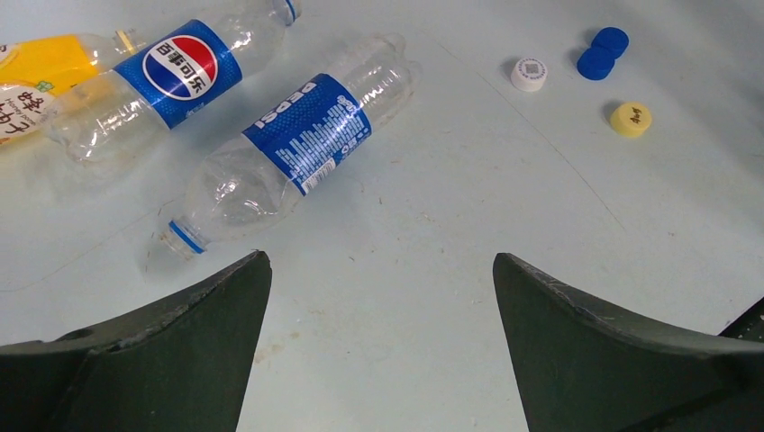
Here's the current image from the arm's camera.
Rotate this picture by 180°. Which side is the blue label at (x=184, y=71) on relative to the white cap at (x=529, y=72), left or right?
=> Right
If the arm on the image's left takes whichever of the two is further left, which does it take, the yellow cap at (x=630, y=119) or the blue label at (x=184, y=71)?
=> The blue label
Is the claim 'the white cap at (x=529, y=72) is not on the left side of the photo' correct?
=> Yes
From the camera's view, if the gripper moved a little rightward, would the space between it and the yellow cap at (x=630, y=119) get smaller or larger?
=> Smaller
